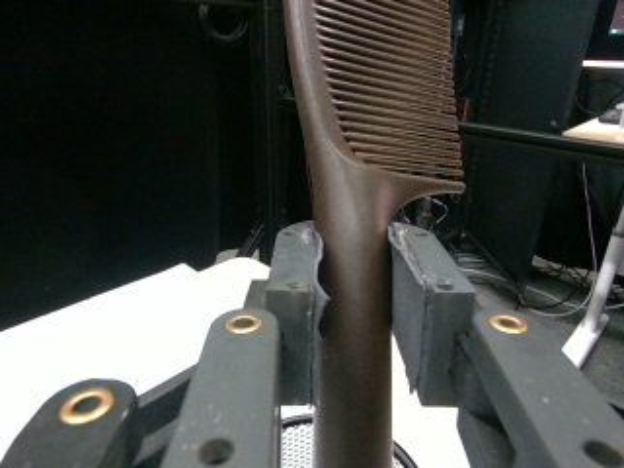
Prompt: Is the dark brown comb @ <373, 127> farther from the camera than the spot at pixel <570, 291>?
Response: No

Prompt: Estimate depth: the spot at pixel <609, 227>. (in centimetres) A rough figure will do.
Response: 150 centimetres

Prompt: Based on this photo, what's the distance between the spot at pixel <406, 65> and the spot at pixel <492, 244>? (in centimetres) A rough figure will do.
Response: 176 centimetres

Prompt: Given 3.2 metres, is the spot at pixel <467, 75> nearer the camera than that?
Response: Yes

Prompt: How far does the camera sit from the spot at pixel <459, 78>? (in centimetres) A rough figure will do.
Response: 183 centimetres

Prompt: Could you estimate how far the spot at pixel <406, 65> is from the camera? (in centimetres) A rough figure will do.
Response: 12 centimetres

